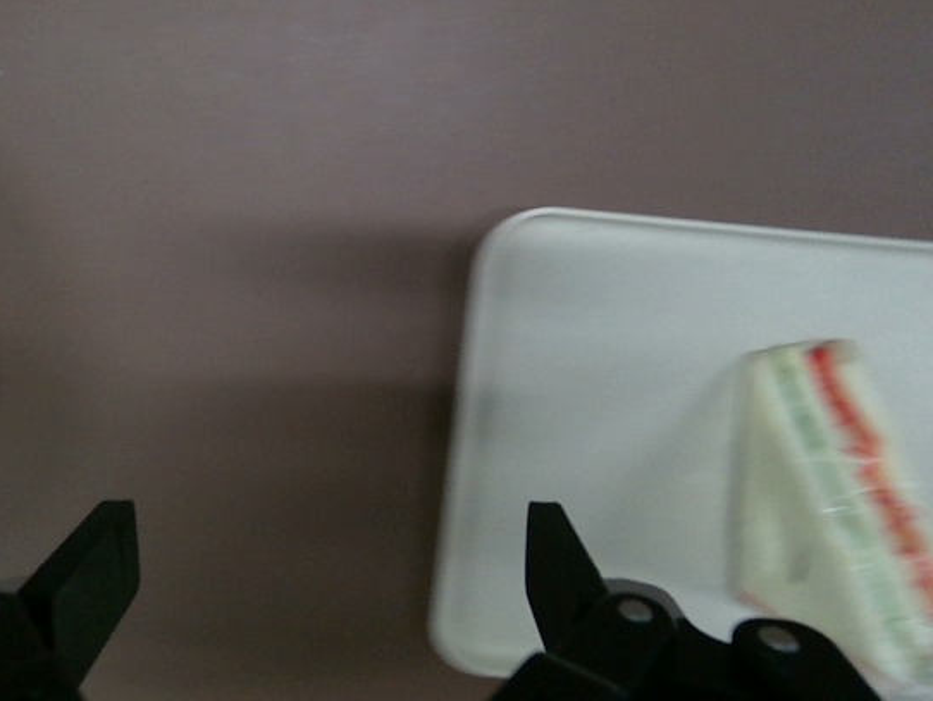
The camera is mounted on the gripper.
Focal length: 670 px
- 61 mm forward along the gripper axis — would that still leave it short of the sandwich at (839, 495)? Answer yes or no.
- yes
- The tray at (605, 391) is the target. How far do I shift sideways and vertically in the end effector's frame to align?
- Move the gripper 12.7 cm right and 2.8 cm down.
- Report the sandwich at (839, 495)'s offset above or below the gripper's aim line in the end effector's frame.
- Move 5.5 cm down.
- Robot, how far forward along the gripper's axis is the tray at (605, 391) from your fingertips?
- 18.1 cm forward.
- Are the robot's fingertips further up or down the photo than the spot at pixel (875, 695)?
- The robot's fingertips are further up in the photo.
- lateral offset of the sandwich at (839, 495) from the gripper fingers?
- Probably 21.1 cm right.
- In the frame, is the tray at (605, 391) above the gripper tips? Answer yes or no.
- Yes.
